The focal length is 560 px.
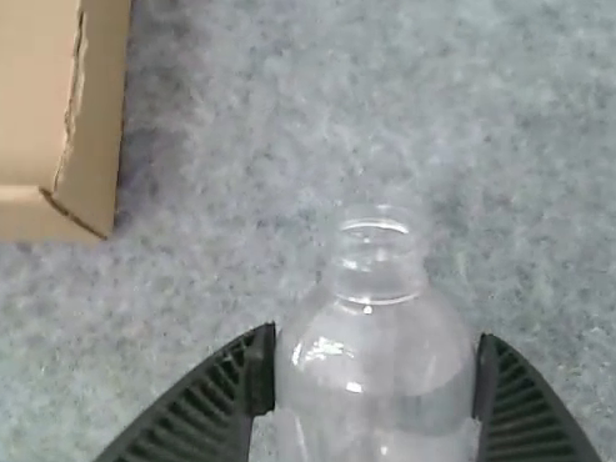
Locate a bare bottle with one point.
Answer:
(372,431)

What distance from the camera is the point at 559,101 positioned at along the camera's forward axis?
229 mm

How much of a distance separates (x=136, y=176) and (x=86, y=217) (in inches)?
1.46

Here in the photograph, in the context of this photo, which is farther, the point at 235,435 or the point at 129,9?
the point at 129,9

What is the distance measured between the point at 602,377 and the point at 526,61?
131mm

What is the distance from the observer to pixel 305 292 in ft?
0.67

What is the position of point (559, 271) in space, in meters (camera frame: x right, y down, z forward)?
(0.095, 0.015, 0.207)

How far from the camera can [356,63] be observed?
0.23 meters

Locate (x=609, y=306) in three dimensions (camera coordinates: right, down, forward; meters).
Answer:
(0.112, 0.028, 0.203)

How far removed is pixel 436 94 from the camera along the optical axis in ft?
0.76

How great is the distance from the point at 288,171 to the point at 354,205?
0.095ft

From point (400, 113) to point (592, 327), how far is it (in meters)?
0.11

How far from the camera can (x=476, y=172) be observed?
22.0 centimetres

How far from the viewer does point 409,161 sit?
0.22 meters

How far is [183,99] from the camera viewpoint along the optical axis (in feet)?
0.76

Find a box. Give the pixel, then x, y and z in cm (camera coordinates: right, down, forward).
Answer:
(10, 83), at (-11.5, -5.7, 23.0)

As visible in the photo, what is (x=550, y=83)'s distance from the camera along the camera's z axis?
232mm

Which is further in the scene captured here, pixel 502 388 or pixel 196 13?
pixel 196 13

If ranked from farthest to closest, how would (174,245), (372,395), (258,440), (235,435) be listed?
(174,245) > (258,440) > (372,395) > (235,435)
